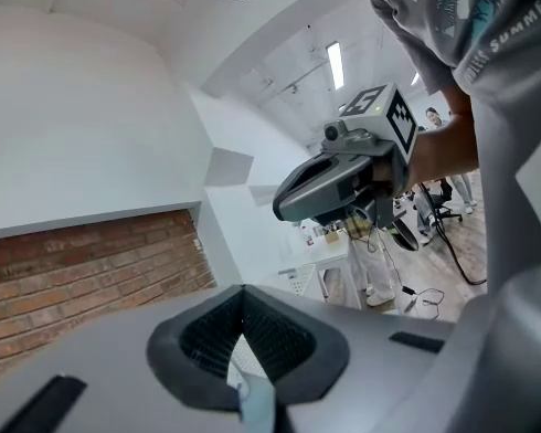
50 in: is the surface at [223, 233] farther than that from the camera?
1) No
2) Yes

1) No

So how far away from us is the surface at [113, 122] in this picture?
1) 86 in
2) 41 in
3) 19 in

3) 19 in

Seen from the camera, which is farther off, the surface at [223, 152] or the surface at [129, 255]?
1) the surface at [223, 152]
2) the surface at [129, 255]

1) the surface at [223, 152]

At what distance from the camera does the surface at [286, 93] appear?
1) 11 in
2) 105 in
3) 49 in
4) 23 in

2) 105 in

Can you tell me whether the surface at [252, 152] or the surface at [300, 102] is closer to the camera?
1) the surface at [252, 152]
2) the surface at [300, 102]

1) the surface at [252, 152]

